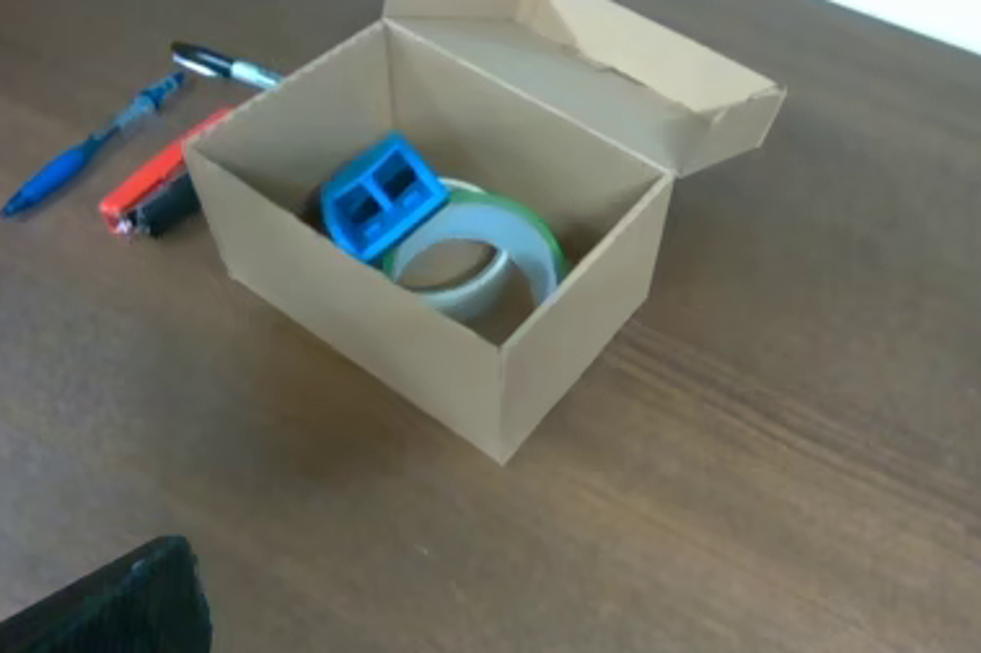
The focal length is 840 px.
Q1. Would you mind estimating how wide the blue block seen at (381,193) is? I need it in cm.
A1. roughly 5.5 centimetres

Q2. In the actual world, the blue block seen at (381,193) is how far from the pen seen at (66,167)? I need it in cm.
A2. roughly 23.5 centimetres

